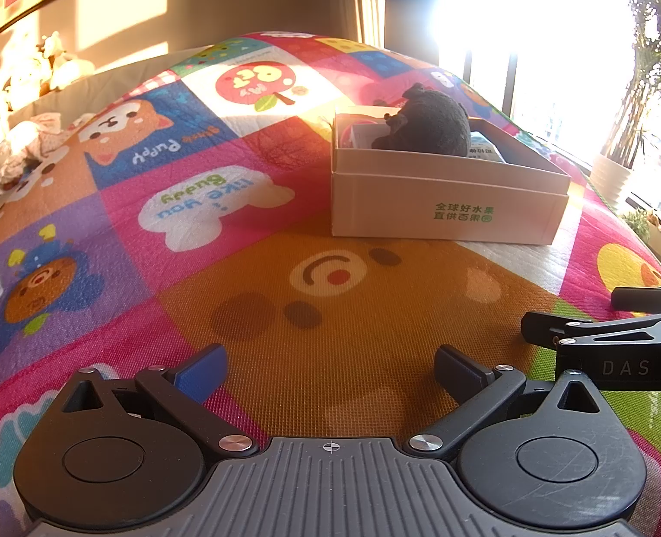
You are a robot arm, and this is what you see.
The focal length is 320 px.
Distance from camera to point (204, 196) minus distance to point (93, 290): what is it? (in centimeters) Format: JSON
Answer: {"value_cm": 11.6}
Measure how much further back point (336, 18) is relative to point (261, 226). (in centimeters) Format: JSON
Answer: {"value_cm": 68.6}
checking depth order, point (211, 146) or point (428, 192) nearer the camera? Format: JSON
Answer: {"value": "point (428, 192)"}
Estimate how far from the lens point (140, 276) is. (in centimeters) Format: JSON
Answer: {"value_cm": 20.0}
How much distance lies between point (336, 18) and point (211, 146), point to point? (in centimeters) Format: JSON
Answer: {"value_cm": 98.3}
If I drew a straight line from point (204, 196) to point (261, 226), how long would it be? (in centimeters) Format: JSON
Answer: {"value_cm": 9.4}
